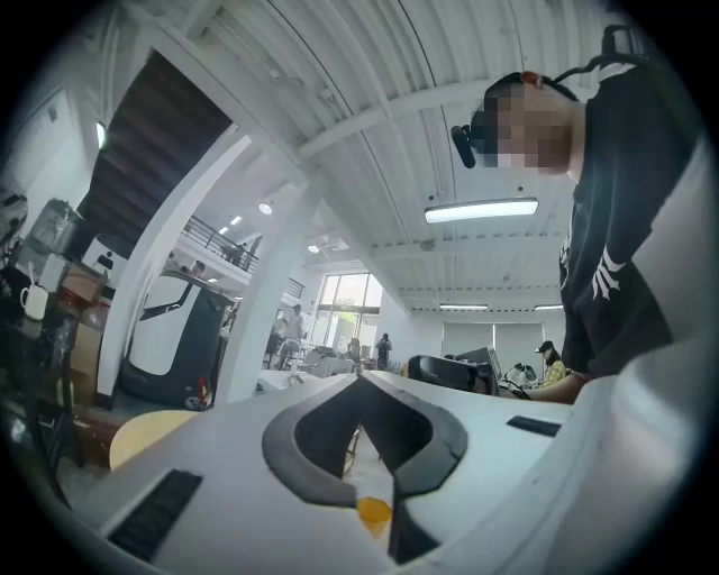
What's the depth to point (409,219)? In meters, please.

2.071

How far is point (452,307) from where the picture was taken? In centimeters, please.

386.7

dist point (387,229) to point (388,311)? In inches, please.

154.5

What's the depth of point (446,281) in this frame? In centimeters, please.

338.2

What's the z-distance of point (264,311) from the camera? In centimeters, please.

110.1

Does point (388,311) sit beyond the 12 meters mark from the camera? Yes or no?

No.

